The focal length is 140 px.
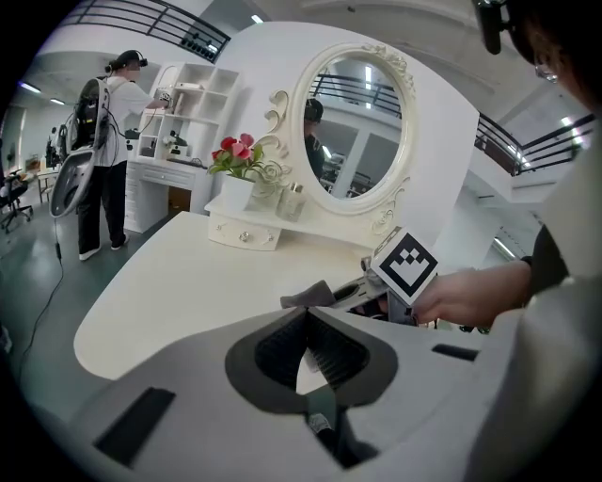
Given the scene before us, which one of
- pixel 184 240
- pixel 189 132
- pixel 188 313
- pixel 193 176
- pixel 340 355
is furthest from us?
pixel 189 132

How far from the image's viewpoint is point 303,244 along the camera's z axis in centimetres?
49.8

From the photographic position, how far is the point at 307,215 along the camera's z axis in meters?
0.48

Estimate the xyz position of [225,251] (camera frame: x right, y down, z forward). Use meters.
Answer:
(-0.177, 0.032, 0.300)

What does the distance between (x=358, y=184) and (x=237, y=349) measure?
3312mm

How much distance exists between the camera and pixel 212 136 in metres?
1.52

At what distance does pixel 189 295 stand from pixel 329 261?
1.266ft

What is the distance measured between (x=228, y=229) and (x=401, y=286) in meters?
0.33

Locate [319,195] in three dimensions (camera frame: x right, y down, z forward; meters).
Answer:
(0.053, -0.137, 0.446)

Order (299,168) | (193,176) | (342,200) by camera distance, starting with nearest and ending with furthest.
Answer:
1. (299,168)
2. (342,200)
3. (193,176)

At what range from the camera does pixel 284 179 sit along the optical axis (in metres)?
0.40

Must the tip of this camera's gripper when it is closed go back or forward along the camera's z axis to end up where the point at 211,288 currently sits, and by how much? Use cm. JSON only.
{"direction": "forward", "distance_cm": 9.6}

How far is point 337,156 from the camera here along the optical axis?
2787mm

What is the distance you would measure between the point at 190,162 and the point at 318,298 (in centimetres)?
199.0

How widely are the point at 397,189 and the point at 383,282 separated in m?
0.57

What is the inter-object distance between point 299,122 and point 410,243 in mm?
391

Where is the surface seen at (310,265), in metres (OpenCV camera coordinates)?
(0.023, 0.077, 0.395)

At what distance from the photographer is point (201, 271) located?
226 mm

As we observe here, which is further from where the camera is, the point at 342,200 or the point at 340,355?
the point at 342,200

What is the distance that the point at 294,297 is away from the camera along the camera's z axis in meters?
0.21

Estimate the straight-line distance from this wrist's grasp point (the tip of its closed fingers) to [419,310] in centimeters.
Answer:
14.3

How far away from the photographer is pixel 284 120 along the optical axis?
32.0cm

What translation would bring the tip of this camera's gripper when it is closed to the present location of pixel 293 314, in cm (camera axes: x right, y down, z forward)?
(-1.4, 0.0, -1.8)

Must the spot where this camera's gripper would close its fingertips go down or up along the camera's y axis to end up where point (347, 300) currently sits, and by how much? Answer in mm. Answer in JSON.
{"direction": "down", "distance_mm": 31}

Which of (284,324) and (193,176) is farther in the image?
(193,176)

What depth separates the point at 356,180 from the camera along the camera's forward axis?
9.349 ft

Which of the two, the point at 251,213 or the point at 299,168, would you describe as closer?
the point at 251,213
